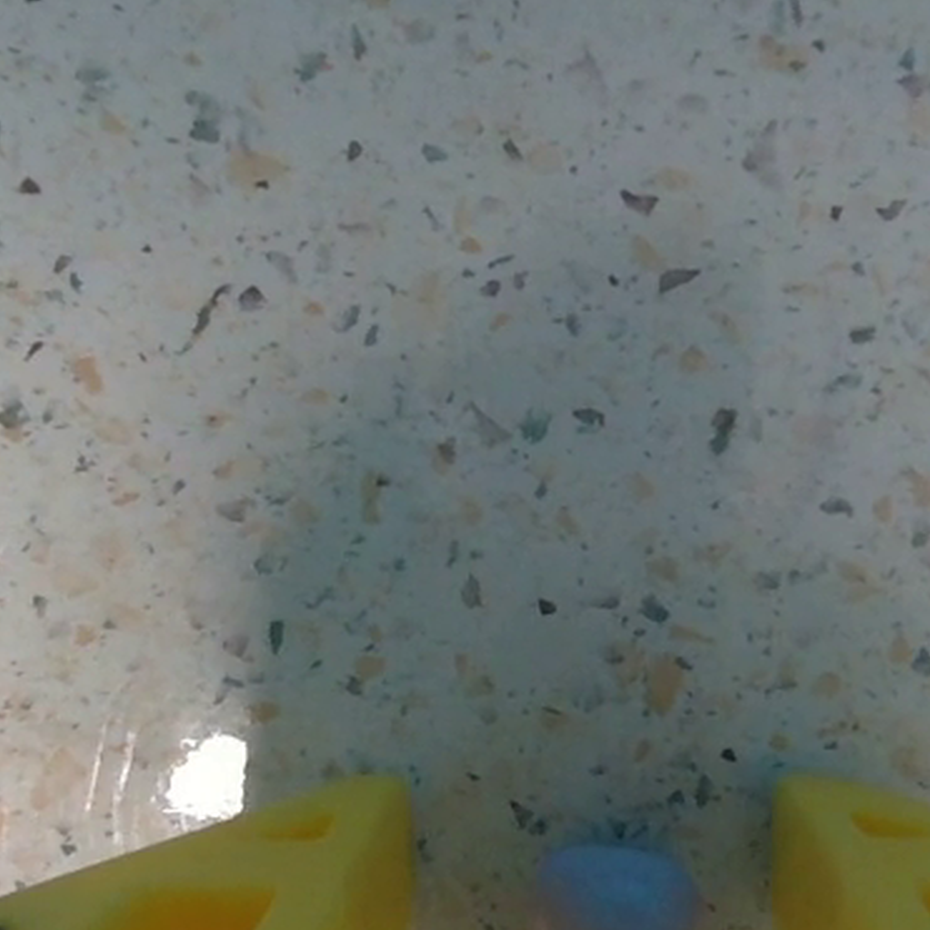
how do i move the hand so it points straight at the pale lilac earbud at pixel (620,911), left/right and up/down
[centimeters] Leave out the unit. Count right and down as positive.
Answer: [+0.3, +0.3]
